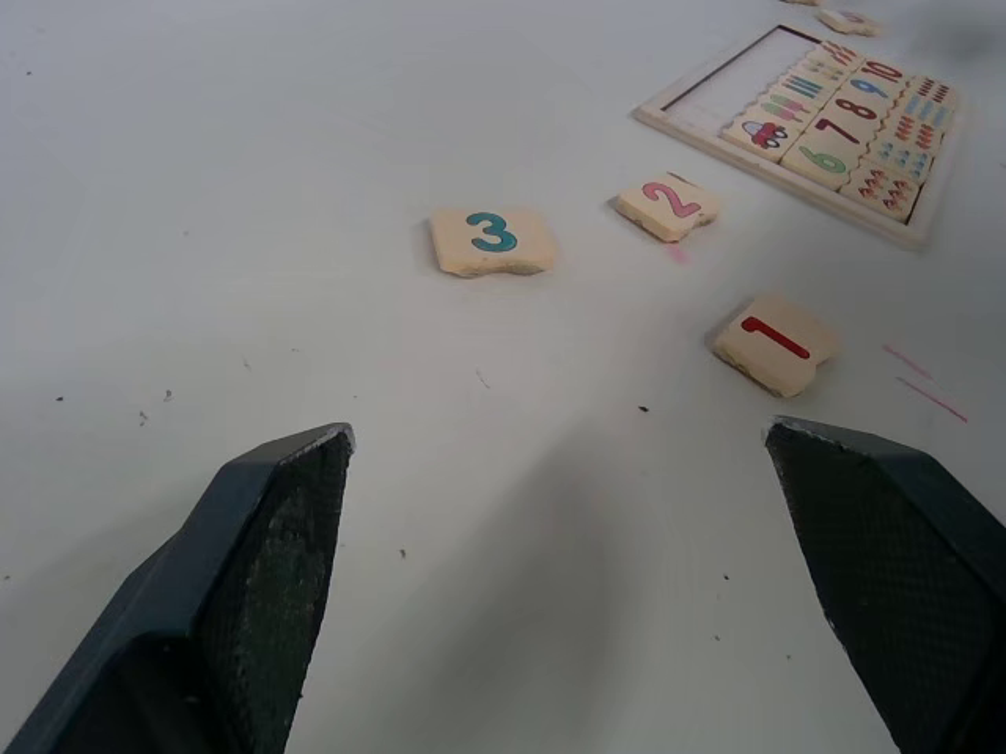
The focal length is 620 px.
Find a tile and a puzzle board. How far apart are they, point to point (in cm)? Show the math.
Tile: at (777, 344), depth ≈ 18.3 cm
Puzzle board: at (840, 126), depth ≈ 29.6 cm
Difference across the image ≈ 13.7 cm
Depth difference = 29.6 − 18.3 = 11.3 cm
Distance = √(difference across the image² + depth difference²) = √(13.7² + 11.3²) = 17.8 cm
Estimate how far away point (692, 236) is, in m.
0.219
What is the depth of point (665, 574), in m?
0.132
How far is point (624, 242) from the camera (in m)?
0.208
